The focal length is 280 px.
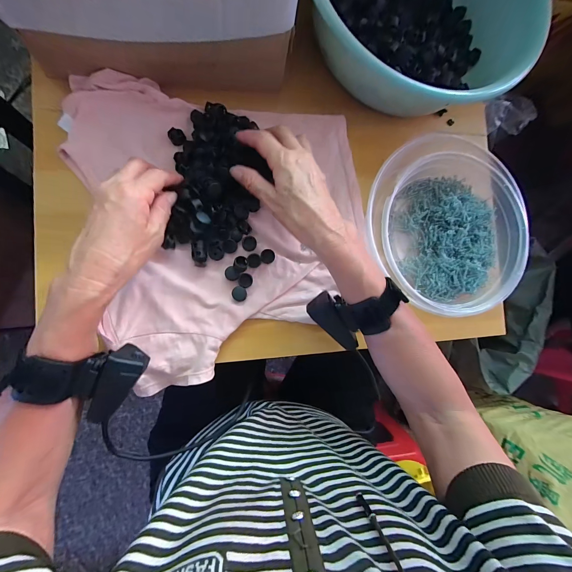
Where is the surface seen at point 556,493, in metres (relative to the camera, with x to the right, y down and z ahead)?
(0.460, 0.352, 0.469)

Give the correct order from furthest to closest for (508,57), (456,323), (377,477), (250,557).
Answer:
1. (456,323)
2. (508,57)
3. (377,477)
4. (250,557)

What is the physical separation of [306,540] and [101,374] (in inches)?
8.28

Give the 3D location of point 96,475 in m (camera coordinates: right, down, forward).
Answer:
(-0.521, 0.523, 0.760)

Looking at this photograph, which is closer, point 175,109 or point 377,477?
point 377,477

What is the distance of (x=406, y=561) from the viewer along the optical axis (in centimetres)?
17.6

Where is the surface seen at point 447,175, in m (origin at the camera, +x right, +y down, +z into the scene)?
(0.223, -0.152, 0.380)

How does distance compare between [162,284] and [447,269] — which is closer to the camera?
[162,284]

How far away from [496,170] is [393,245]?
6.53 inches

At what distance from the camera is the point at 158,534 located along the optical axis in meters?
0.20

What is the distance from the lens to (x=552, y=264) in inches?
24.43

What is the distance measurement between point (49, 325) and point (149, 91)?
270 mm

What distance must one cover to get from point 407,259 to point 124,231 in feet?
1.09

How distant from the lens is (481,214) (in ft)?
1.20

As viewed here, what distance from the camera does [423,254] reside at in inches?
14.69

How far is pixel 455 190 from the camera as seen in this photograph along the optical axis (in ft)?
1.23

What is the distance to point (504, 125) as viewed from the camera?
0.55 metres

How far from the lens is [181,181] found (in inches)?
11.97

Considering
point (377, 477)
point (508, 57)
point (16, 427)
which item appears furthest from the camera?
point (508, 57)

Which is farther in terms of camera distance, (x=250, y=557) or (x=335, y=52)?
(x=335, y=52)

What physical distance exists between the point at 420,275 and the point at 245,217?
241 millimetres

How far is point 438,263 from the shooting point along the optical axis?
1.207 feet

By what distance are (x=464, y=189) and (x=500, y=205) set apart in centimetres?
5.5
